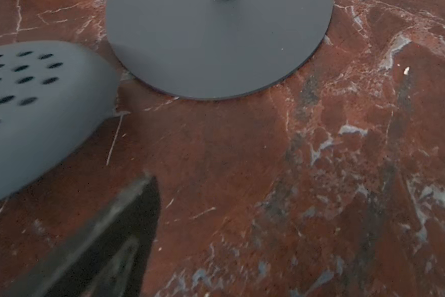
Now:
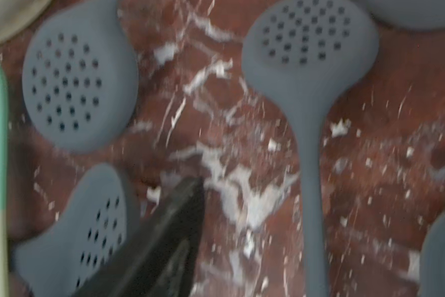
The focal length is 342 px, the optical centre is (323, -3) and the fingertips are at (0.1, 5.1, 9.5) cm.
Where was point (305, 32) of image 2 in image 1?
out of view
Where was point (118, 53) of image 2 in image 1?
out of view
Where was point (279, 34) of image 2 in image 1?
out of view
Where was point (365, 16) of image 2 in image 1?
[101, 76]
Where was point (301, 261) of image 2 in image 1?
out of view
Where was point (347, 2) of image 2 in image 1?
[82, 55]
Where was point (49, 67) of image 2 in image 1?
out of view
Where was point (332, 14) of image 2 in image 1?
[33, 73]
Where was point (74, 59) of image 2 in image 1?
out of view
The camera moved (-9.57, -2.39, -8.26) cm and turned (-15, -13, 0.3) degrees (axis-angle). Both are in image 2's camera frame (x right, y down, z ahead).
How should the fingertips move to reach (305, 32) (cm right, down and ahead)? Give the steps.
Match in image 1: out of view, so can't triangulate
Estimated depth ≈ 24.4 cm
Right of the camera = (x - centre x) × depth / focal length = (305 - 323) × 24.4 / 342 = -1.3 cm
Down from the camera = (y - centre y) × depth / focal length = (32 - (-3)) × 24.4 / 342 = 2.5 cm
From the fingertips = (right, down, depth) - fingertips = (-1.3, 2.5, 24.4) - (0.1, 5.1, 9.5) = (-1.4, -2.6, 14.9) cm
Between the fingers? no
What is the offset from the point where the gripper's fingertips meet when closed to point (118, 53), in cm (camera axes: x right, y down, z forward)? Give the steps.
Match in image 1: out of view, so can't triangulate
Estimated depth ≈ 24.5 cm
Right of the camera ≈ -14.7 cm
Down from the camera ≈ 3.8 cm
From the fingertips = (right, down, depth) - fingertips = (-14.7, 3.8, 24.5) - (0.1, 5.1, 9.5) = (-14.8, -1.3, 15.0) cm
Between the fingers? no
